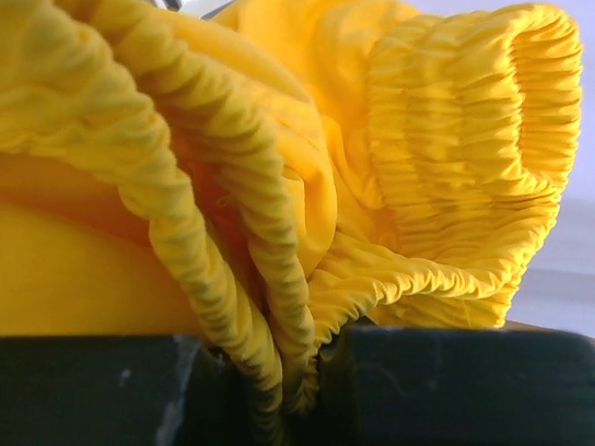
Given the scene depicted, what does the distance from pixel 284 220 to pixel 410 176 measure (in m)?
0.09

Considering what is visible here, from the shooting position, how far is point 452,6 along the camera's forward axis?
0.32 m

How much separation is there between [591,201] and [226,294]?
16.26 inches

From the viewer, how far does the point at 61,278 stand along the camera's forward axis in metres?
0.09

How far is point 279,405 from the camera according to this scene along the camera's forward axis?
74 mm

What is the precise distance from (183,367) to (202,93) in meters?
0.04

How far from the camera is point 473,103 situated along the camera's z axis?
13.8 cm

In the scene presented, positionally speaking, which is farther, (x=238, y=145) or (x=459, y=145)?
(x=459, y=145)

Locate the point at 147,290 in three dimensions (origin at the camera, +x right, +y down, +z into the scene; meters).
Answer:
(-0.031, 0.014, 0.088)

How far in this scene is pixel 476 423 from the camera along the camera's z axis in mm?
31

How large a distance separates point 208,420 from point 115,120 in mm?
41

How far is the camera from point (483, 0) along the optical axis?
30.5 cm

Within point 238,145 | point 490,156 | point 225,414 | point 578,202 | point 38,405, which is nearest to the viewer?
point 38,405

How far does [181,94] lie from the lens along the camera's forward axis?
6.4cm

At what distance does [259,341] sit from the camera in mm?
75

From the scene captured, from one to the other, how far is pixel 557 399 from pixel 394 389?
0.01m

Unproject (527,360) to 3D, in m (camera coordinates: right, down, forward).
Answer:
(0.018, 0.011, 0.034)

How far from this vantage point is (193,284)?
0.227 feet

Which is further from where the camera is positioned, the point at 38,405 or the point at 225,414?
the point at 225,414

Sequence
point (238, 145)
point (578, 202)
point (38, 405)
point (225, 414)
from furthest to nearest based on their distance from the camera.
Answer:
point (578, 202), point (238, 145), point (225, 414), point (38, 405)

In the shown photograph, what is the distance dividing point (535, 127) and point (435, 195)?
43mm

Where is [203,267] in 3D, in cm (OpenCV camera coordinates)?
(-1.5, 0.7, 7.0)
